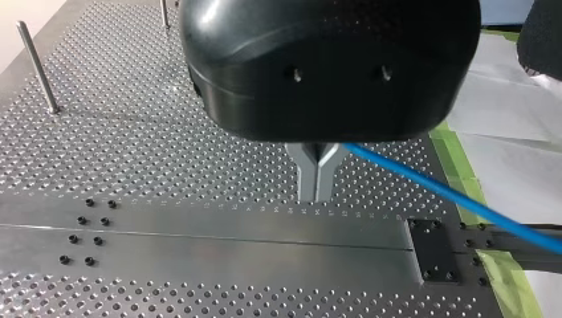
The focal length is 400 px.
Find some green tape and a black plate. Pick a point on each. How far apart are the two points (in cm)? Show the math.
Green tape: pixel (456, 164), depth ≈ 68.0 cm
Black plate: pixel (432, 247), depth ≈ 55.4 cm
Offset in the image plane ≈ 14.3 cm
Depth offset = 68.0 − 55.4 = 12.6 cm
Straight-line distance = √(offset in the image plane² + depth offset²) = √(14.3² + 12.6²) = 19.1 cm
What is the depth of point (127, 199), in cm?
56.7
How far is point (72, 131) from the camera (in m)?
0.651
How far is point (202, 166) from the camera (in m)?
0.626
